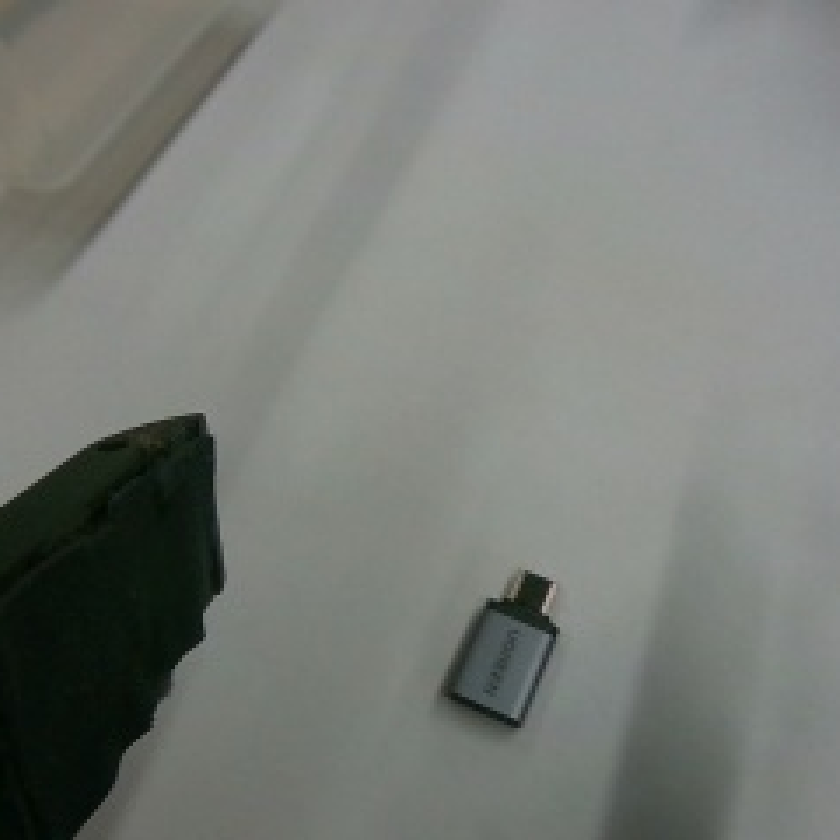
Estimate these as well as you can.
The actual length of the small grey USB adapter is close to 3 centimetres.
